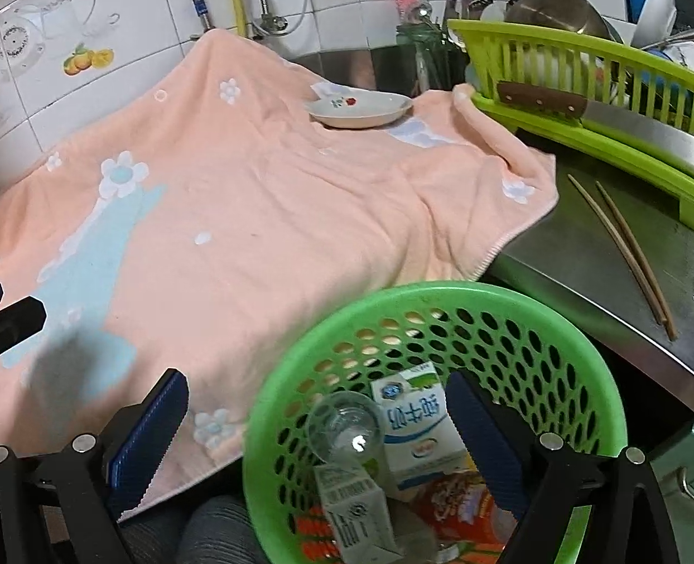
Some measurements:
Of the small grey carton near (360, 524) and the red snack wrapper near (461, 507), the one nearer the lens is the small grey carton.
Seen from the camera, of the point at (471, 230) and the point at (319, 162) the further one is the point at (319, 162).
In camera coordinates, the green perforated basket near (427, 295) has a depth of 28.9 cm.
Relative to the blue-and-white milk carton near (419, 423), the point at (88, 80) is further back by 13.7 cm.
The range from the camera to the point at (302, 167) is 40.0 cm.
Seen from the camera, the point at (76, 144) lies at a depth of 42.9 cm.
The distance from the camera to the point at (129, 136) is 48.6 cm.
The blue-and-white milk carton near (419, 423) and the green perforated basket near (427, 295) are 11.0 cm apart.
